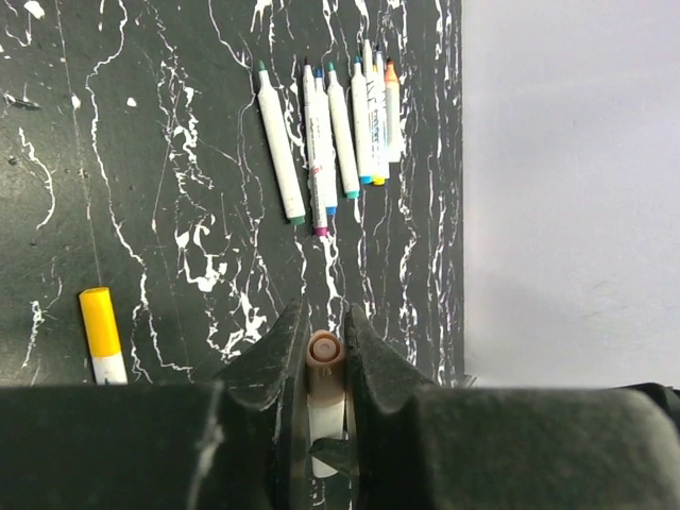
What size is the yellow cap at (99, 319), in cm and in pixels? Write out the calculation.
True size ≈ 3.2 cm
Endpoints: (93, 288), (106, 356)
Size in pixels = √((106 − 93)² + (356 − 288)²) = 69 px
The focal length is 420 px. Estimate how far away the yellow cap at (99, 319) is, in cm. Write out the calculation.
Depth = focal length × true size ÷ size in pixels = 420 × 3.2 ÷ 69 = 19.5 cm
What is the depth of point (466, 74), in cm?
66.8
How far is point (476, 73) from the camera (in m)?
0.664
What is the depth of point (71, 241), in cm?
18.2
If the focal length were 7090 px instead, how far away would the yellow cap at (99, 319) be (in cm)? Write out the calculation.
Depth = focal length × true size ÷ size in pixels = 7090 × 3.2 ÷ 69 = 328.8 cm
